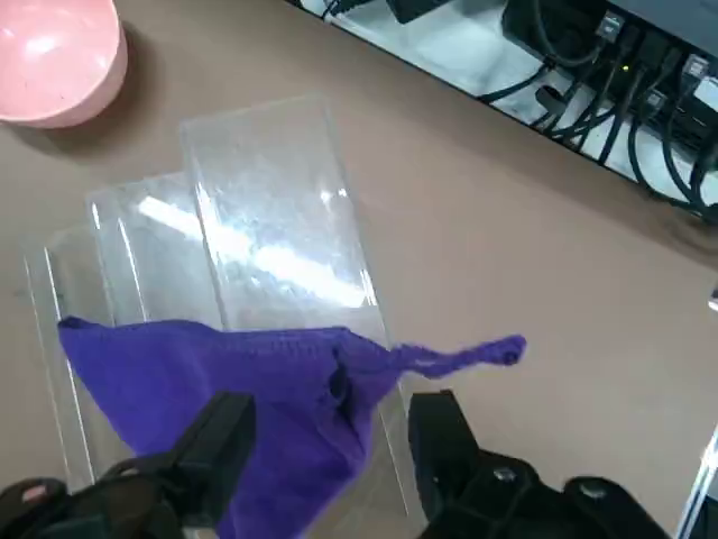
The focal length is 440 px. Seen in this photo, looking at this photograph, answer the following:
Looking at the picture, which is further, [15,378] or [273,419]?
[15,378]

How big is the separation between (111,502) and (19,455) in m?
0.34

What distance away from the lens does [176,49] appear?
14.93 inches

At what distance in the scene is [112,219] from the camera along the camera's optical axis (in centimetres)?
36.0

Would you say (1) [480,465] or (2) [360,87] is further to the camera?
(2) [360,87]

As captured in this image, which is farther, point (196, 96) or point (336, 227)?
point (196, 96)

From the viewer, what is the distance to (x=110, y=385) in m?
0.25

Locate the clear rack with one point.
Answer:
[276,241]

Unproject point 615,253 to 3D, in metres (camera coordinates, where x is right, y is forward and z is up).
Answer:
(0.226, 0.384, 0.019)

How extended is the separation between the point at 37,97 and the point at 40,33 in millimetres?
59

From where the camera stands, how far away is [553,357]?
1.216ft

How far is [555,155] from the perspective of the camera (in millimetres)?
390

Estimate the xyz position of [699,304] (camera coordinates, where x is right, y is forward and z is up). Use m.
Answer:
(0.301, 0.384, -0.027)

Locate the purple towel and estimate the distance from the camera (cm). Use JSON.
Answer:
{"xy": [223, 376], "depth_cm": 22.1}

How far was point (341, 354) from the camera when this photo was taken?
0.615 feet

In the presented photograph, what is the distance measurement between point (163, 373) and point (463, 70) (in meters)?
0.35

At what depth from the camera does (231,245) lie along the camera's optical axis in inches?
8.71

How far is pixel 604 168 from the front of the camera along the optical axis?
0.39 metres

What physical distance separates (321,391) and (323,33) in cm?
33.5
